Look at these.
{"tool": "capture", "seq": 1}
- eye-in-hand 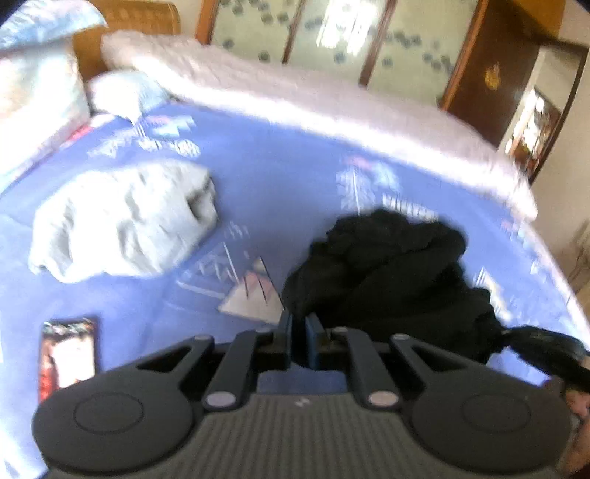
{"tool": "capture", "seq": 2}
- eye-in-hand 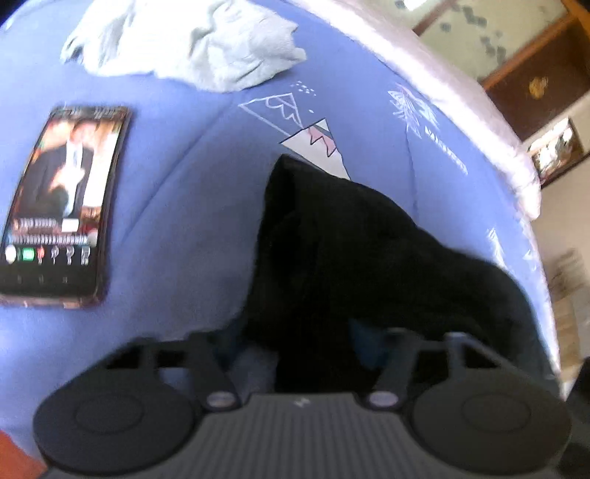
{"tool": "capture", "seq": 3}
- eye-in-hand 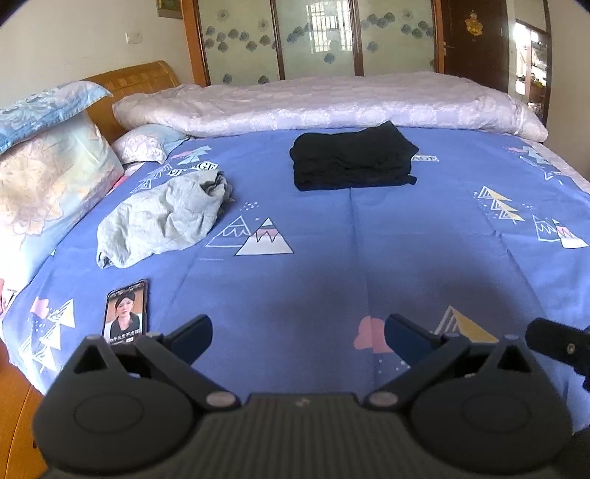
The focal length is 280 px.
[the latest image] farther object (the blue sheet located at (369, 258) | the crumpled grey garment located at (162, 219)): the crumpled grey garment
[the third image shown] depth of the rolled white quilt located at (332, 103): 85.4 cm
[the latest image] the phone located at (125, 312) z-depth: 31.3 cm
